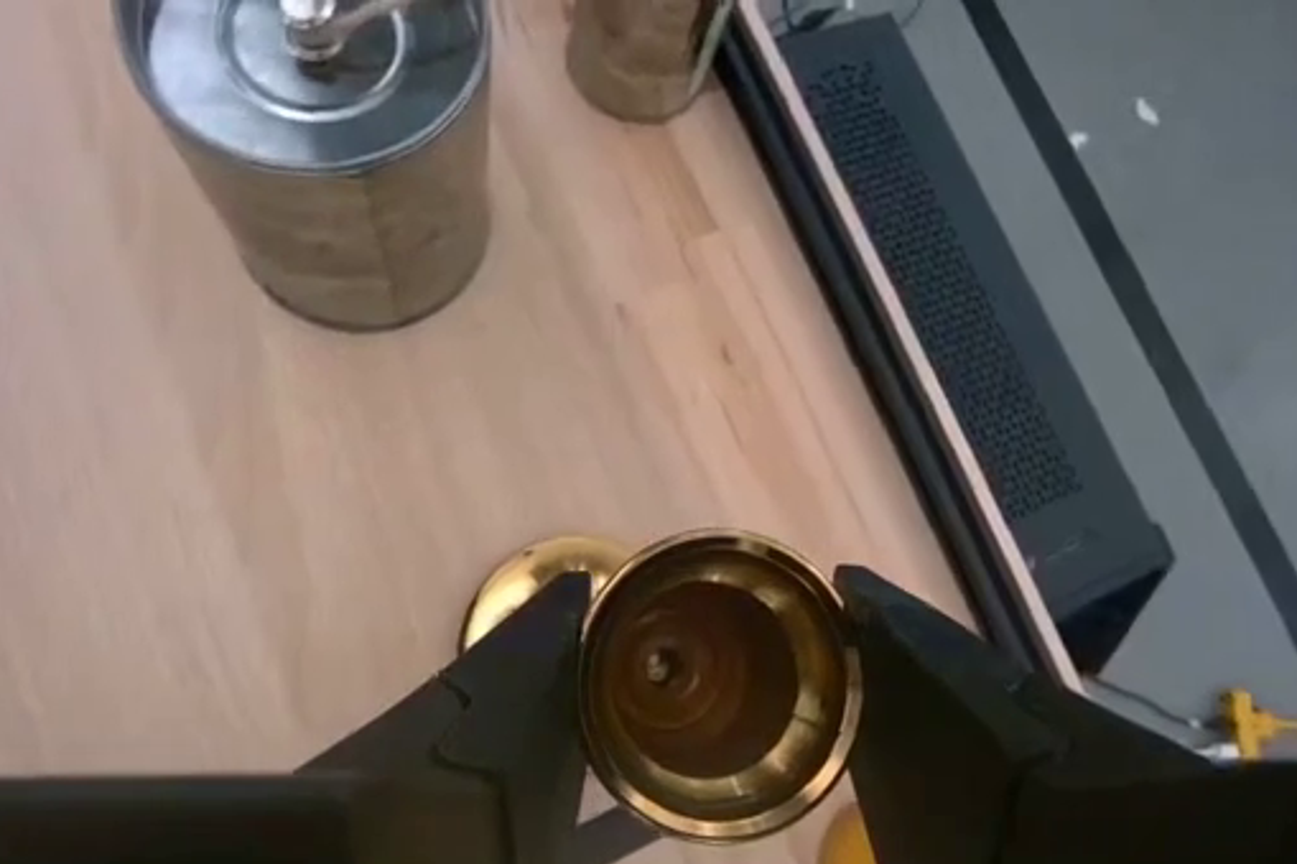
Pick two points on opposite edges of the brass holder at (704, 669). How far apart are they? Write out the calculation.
True size ≈ 3.3 cm
Edges: (721, 531), (721, 839)
Apparent size = 839 - 531 = 308 px
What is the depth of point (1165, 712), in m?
1.338
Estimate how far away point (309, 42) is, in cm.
17.3
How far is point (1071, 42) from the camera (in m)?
1.596
